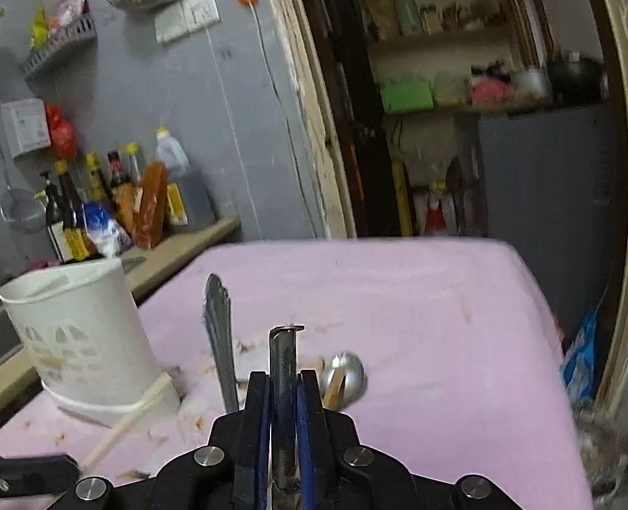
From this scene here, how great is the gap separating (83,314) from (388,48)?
2002 mm

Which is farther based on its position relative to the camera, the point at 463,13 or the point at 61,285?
the point at 463,13

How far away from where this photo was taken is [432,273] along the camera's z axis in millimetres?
412

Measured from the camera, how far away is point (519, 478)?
0.518 ft

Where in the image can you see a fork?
(218,339)

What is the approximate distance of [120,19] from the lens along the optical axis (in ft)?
2.488

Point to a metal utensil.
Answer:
[283, 359]

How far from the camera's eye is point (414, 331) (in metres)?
0.318

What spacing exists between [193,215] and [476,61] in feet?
5.467

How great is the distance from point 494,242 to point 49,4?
132.4 cm

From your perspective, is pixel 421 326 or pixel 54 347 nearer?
pixel 54 347

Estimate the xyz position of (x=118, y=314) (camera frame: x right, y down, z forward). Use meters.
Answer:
(-0.136, 0.040, 0.240)

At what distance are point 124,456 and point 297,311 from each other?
0.222 metres

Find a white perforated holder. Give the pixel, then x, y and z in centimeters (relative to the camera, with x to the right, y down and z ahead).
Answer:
(82, 339), at (-16.6, 5.9, 23.4)

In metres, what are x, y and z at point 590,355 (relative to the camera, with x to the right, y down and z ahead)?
(0.795, 0.261, 0.848)

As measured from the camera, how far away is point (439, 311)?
0.336m

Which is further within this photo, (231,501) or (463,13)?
(463,13)

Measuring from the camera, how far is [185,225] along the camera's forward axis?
82.1cm

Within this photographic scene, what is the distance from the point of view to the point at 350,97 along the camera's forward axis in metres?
1.427

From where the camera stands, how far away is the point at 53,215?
0.813m
